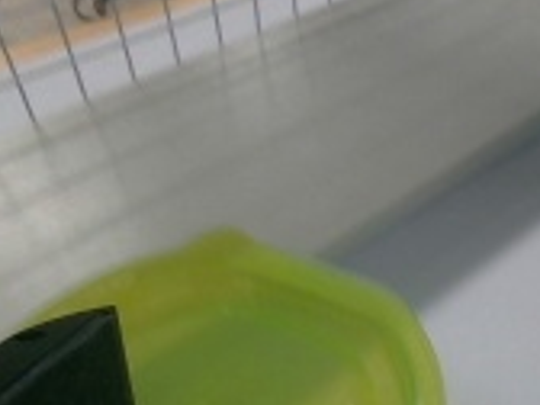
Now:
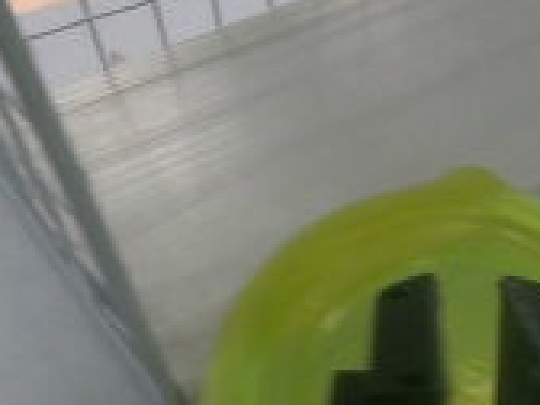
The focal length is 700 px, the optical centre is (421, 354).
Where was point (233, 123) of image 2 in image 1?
[39, 210]
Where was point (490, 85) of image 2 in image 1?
[293, 152]
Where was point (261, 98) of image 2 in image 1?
[69, 183]
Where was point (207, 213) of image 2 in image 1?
[7, 297]
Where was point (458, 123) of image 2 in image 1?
[260, 190]
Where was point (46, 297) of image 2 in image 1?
out of view
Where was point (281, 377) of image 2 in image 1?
out of view
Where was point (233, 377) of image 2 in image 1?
out of view
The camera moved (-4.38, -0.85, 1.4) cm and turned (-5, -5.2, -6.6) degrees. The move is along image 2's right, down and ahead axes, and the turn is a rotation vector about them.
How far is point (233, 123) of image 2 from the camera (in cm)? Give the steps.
Match in image 1: (39, 210)
Lens distortion: small
Corrected for the turn = (39, 210) rotated by (5, 5.2, 6.6) degrees = (131, 114)
Parallax in x = 131 - 233 = -102 px
Pixels from centre = 131 - 421 = -290 px
Depth = (focal length * move right - pixels from centre * move ahead) / parallax = (700 * (-4.38) - (-290) * 1.4) / (-102) = (-3066 - (-406)) / (-102) = -2660 / (-102) = 26.1 cm
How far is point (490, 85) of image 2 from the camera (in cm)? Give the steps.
Match in image 1: (293, 152)
Lens distortion: small
Corrected for the turn = (293, 152) rotated by (5, 5.2, 6.6) degrees = (383, 77)
Parallax in x = 383 - 490 = -107 px
Pixels from centre = 383 - 421 = -38 px
Depth = (focal length * move right - pixels from centre * move ahead) / parallax = (700 * (-4.38) - (-38) * 1.4) / (-107) = (-3066 - (-53.2)) / (-107) = -3012.8 / (-107) = 28.2 cm
